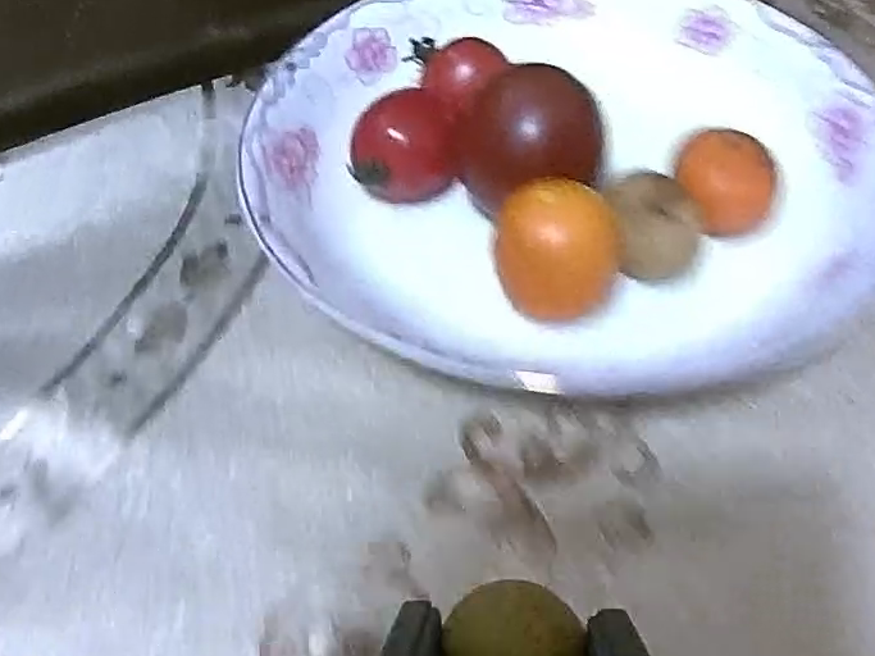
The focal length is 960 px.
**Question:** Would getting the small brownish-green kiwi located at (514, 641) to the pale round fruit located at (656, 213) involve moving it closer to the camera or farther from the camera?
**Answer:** farther

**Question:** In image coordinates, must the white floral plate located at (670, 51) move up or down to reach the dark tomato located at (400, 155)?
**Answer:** down

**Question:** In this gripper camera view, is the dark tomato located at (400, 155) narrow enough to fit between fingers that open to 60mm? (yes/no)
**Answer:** yes

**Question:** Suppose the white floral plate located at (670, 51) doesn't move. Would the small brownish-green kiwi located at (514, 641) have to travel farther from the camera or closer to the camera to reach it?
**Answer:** farther

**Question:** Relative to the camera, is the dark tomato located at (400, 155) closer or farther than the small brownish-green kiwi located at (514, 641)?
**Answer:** farther

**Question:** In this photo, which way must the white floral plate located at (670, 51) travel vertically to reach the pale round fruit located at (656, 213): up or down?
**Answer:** down

